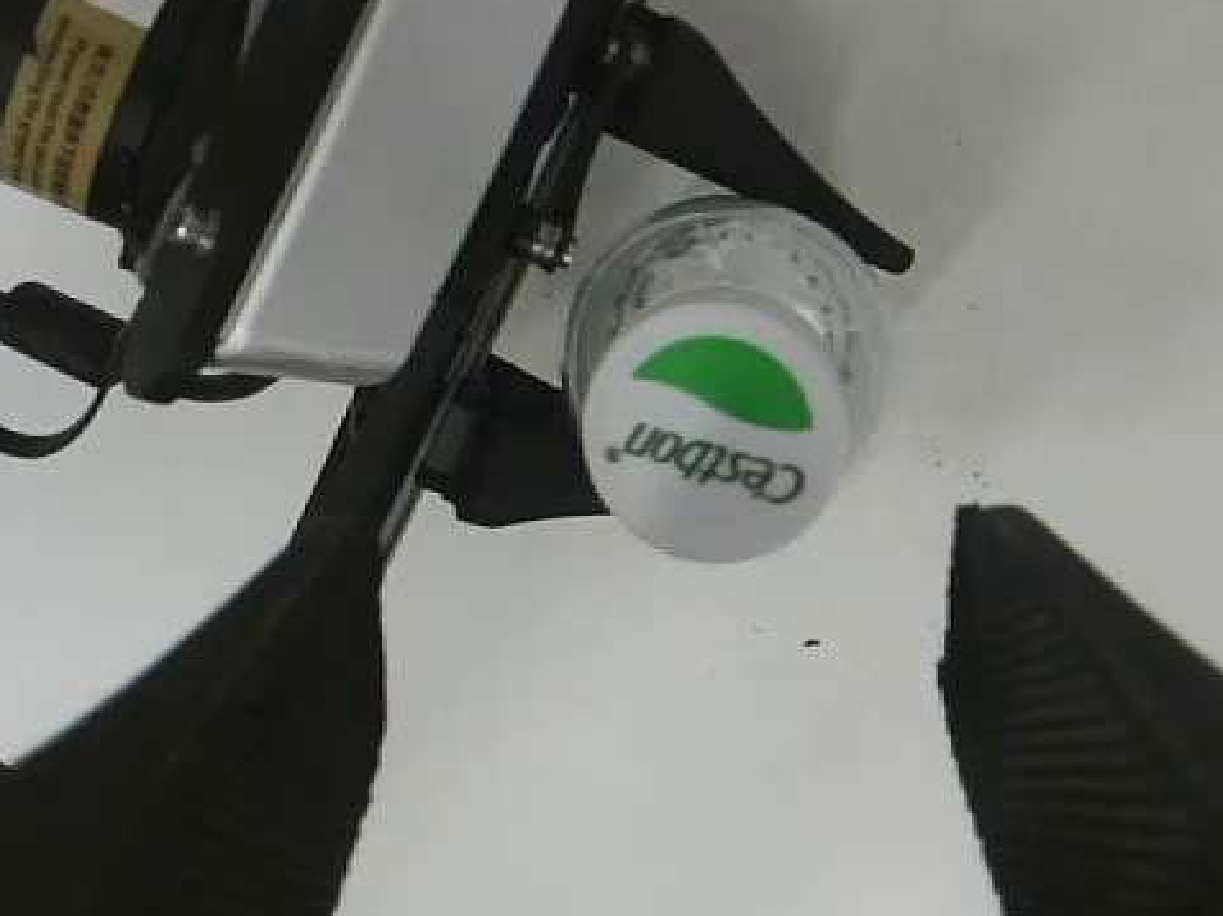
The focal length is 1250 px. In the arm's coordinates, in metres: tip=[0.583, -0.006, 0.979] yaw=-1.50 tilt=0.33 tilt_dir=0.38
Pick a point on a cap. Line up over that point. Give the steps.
Cap: pixel (724, 440)
Where the gripper would land: (688, 535)
Gap right in the picture ≈ 0.004 m
Gap up in the picture ≈ 0.012 m
Picture right, in the arm's axes = (cos(yaw), sin(yaw)) = (cos(-1.50), sin(-1.50)) = (0.071, -0.997)
Picture up, in the arm's axes = (-sin(yaw), cos(yaw)) = (0.997, 0.071)
Move = gap right * picture right + gap up * picture up = 0.004 * (0.071, -0.997) + 0.012 * (0.997, 0.071) = (0.012, -0.003) m
Goal = tip + move = (0.583, -0.006) + (0.012, -0.003) = (0.595, -0.009) m
Length of the move = sqrt(0.012^2 + (-0.003)^2) = 0.012 m
Lined up before the move (within 0.02 m)? 0.012 < 0.02, so yes
